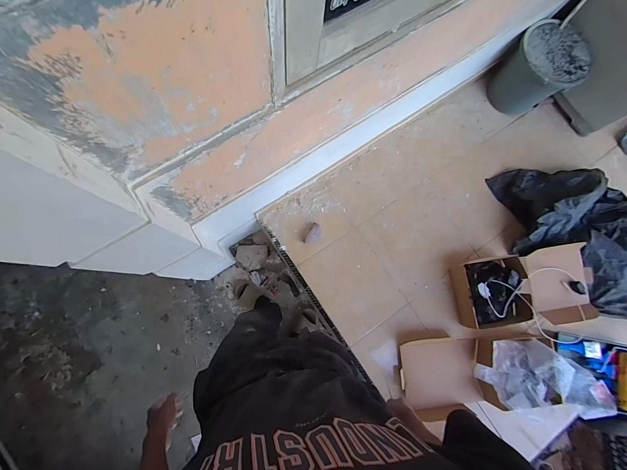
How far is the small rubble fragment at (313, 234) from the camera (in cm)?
122.8
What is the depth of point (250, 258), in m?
1.424
